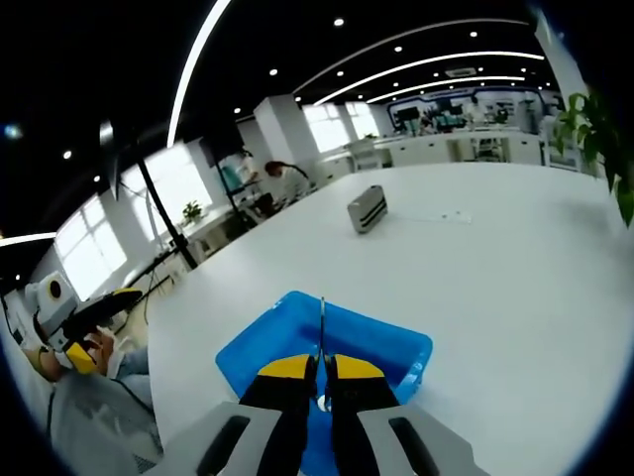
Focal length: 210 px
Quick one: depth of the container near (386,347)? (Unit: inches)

6.1 in

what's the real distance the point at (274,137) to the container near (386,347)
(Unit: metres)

4.318 m

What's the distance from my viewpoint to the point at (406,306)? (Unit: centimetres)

22.2 cm

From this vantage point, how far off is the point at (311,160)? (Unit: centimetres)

397.3 cm

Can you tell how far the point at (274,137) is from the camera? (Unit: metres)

3.625 m

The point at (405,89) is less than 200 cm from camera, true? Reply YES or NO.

NO

